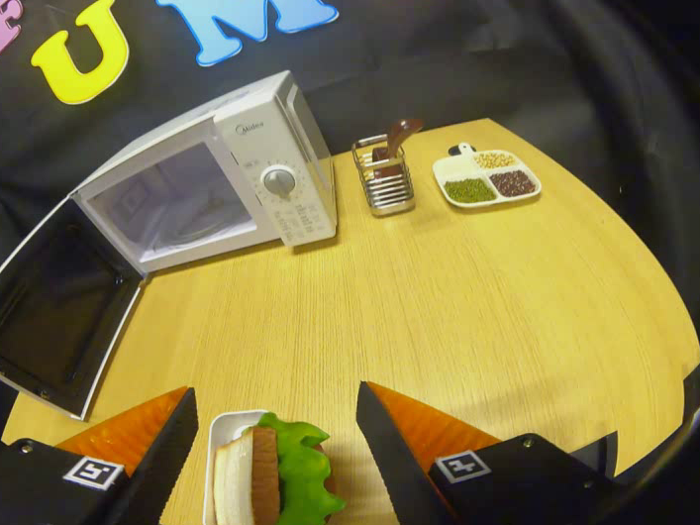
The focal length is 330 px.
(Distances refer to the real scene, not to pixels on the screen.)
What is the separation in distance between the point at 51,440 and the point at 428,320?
58.2 cm

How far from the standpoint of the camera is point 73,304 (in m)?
0.327

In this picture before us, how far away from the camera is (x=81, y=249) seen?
1.192 feet

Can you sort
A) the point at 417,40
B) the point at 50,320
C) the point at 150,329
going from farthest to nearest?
the point at 417,40 > the point at 150,329 > the point at 50,320

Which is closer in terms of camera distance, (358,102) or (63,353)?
(63,353)

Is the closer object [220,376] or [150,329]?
[220,376]

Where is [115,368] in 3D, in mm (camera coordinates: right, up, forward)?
(-339, -188, 351)

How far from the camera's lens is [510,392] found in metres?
0.238

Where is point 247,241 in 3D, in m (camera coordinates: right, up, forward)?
(-0.163, 0.039, 0.483)

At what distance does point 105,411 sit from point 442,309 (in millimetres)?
461

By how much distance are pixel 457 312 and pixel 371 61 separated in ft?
2.039

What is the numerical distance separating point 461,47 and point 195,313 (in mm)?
848

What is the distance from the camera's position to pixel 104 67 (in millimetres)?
448

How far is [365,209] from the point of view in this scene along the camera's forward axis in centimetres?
50.2

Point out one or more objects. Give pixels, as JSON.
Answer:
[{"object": "sandwich tray", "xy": [214, 471]}]

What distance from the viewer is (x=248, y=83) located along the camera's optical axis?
1.906 ft

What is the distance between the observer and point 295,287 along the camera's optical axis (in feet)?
1.337

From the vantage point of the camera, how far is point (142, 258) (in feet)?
1.602
